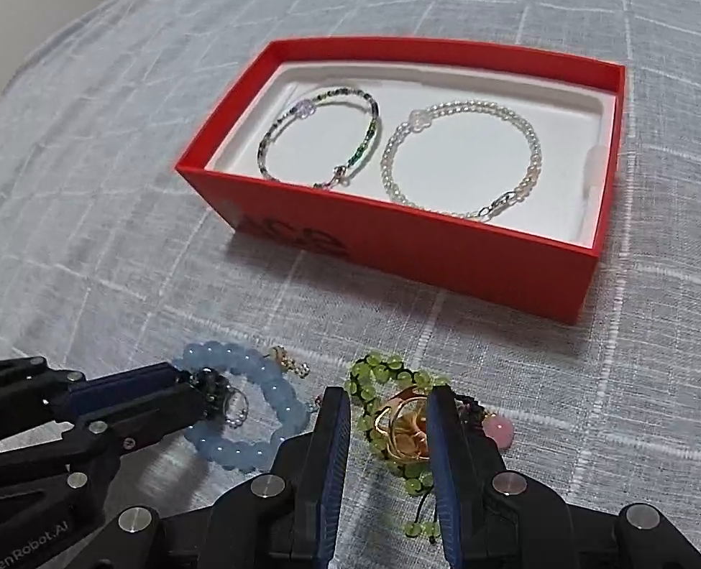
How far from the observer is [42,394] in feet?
0.486

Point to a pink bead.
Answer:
[500,430]

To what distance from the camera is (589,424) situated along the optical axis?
141 mm

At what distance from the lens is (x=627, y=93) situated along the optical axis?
204mm

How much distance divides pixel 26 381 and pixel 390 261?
168 mm

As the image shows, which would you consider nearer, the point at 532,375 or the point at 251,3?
the point at 532,375

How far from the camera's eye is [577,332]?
160 millimetres

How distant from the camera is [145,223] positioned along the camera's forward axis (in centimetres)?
27.6

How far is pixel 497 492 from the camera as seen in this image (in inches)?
2.88

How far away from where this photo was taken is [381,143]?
18.9cm

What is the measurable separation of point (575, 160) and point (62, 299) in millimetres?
330

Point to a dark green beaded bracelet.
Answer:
(324, 134)

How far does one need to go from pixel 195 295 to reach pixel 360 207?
0.122m

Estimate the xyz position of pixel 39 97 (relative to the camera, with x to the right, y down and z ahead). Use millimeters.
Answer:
(-521, -305, 549)

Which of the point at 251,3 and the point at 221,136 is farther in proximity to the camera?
the point at 251,3

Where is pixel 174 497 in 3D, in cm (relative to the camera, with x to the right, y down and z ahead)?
(-8.5, 9.9, 18.0)

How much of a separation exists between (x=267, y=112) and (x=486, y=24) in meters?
0.177

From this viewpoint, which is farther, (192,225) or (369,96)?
(192,225)

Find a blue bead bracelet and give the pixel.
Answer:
(266, 406)

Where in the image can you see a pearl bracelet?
(461, 162)

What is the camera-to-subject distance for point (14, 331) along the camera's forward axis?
0.935 feet
